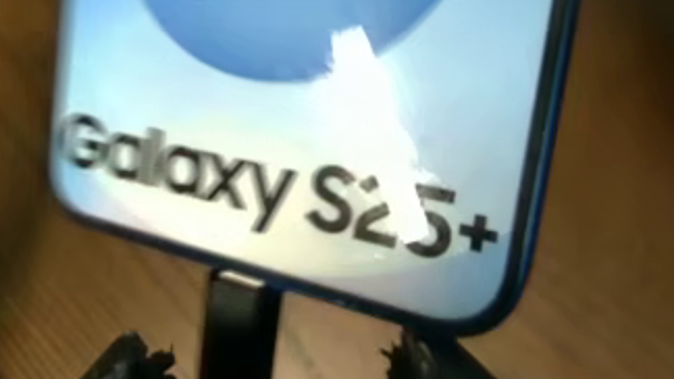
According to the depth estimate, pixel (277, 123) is 0.088m from the camera.
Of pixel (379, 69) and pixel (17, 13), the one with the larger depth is pixel (17, 13).
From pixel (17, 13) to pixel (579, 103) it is 0.335m.
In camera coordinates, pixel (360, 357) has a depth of 0.309m.
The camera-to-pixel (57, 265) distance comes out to 0.363m.
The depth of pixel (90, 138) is 0.098m.
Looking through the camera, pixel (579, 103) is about 0.304m away.
